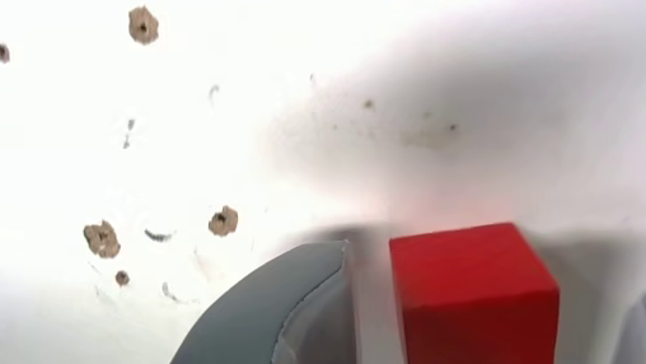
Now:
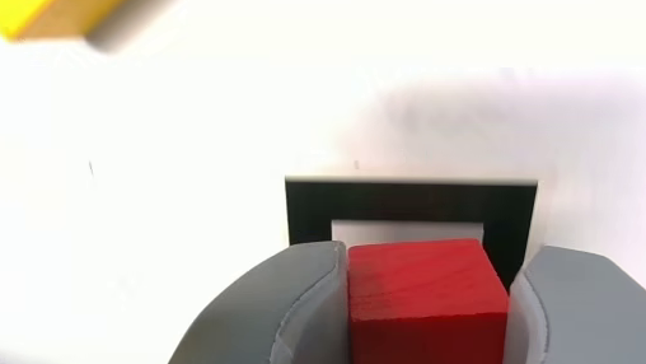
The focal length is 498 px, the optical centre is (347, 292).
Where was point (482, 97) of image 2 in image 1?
out of view
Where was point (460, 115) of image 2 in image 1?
out of view
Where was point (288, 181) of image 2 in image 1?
out of view
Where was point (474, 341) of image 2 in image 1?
moved
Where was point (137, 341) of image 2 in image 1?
out of view
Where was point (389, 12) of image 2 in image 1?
out of view
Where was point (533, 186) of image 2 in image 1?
out of view
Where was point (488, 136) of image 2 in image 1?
out of view
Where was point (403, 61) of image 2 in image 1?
out of view
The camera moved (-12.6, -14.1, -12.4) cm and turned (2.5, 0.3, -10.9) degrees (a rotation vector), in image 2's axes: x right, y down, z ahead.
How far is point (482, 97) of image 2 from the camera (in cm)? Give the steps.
In image 1: out of view, so can't triangulate
Estimated depth ≈ 17.5 cm
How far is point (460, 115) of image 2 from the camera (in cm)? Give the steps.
In image 1: out of view, so can't triangulate
Estimated depth ≈ 17.8 cm
